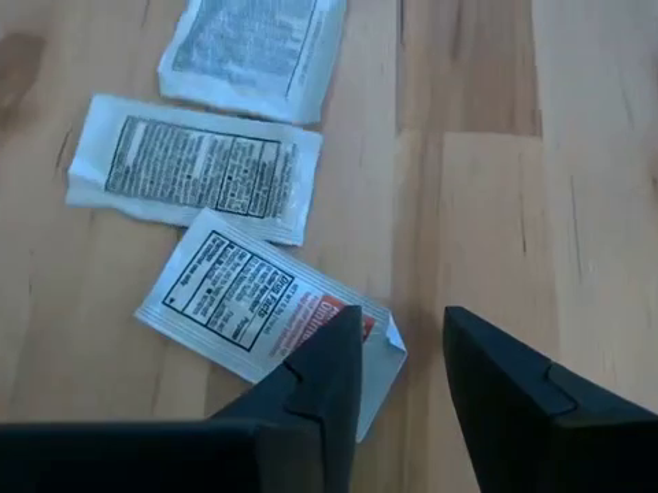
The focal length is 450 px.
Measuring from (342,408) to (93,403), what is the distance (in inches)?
2.45

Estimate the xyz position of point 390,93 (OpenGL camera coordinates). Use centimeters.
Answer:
(1.7, 4.2, -12.2)

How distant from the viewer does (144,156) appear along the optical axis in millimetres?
116

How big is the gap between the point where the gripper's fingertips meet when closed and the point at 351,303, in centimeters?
1.5

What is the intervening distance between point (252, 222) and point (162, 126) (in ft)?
0.115

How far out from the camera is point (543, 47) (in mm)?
126

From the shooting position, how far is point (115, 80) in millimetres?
121

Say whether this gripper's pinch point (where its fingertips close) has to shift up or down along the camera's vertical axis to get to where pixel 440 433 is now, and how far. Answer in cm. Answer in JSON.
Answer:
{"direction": "down", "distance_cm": 2.6}

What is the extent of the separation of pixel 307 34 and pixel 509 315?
0.094 m

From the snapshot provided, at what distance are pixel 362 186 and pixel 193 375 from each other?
0.061 m

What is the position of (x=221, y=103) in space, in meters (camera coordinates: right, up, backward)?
(-0.028, 0.038, -0.119)

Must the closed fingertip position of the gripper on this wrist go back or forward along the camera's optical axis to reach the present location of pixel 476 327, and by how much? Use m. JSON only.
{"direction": "back", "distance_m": 0.020}

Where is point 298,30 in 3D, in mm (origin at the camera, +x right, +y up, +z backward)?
(-8, 61, -125)

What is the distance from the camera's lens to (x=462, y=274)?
0.111 m

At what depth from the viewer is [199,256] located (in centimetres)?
11.0

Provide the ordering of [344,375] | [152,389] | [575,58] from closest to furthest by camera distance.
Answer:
[344,375] → [152,389] → [575,58]

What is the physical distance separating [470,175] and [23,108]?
0.384ft

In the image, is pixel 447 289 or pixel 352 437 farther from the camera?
pixel 447 289

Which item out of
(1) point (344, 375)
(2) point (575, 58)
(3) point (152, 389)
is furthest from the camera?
(2) point (575, 58)

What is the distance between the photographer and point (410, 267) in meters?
0.111

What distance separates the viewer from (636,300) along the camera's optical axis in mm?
110

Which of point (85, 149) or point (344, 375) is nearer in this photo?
point (344, 375)

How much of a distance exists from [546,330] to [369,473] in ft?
0.182

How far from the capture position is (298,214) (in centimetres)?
11.3

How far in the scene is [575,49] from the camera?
127 millimetres

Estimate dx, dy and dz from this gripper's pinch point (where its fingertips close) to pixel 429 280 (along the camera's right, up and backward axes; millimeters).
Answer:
(6, 10, -3)
